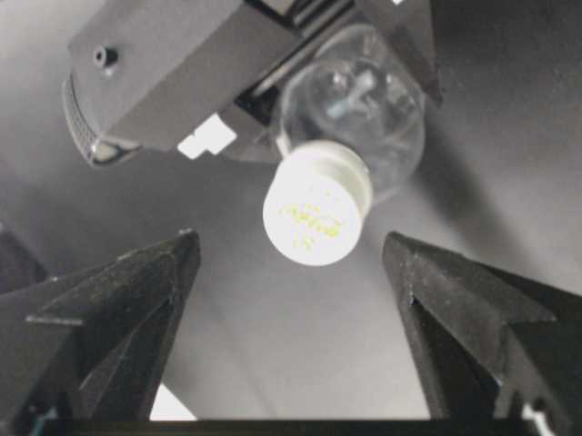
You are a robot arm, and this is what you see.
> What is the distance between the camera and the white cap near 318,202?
18.1 centimetres
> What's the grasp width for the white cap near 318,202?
3.2 centimetres
